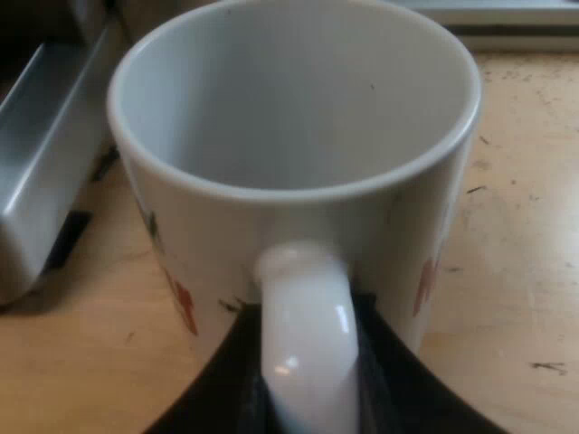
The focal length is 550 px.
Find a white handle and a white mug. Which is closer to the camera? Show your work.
White handle: at (308, 323), depth ≈ 9.2 cm
White mug: at (292, 133), depth ≈ 16.9 cm
Depths: 9.2 < 16.9
Closer: white handle
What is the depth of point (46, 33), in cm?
27.6
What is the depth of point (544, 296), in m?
0.231
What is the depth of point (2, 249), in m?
0.213
